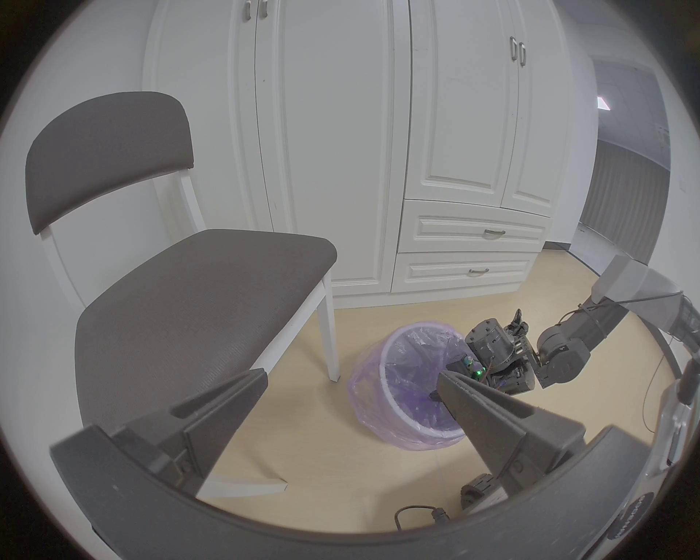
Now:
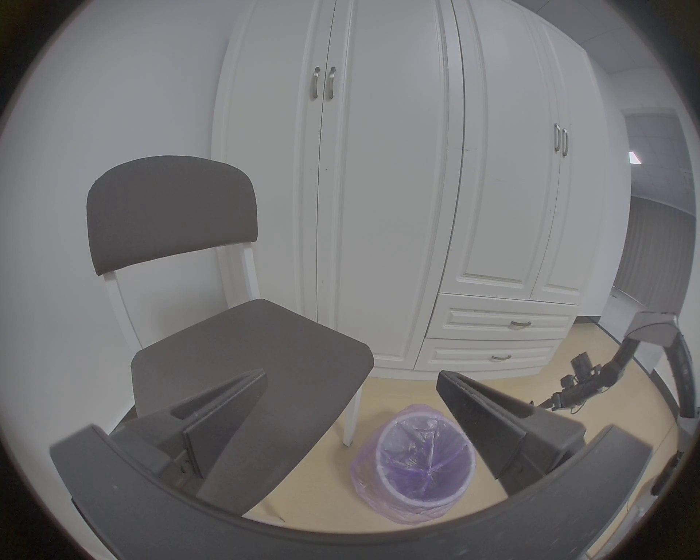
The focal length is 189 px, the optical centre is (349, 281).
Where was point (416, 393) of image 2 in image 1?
[399, 318]
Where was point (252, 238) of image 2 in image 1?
[189, 163]
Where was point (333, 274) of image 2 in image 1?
[285, 193]
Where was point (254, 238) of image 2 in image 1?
[190, 164]
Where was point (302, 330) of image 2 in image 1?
[250, 240]
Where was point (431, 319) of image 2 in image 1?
[400, 231]
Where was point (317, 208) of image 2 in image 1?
[258, 123]
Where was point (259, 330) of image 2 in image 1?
[202, 252]
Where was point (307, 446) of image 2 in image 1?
[253, 351]
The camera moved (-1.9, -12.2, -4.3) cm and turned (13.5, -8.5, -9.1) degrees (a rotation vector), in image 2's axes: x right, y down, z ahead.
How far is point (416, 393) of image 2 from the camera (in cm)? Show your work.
Same point in image 1: (399, 318)
Lens distortion: too large to triangulate
Estimated depth ≈ 70.1 cm
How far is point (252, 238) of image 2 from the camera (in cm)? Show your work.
Same point in image 1: (189, 163)
Lens distortion: too large to triangulate
Estimated depth ≈ 45.8 cm
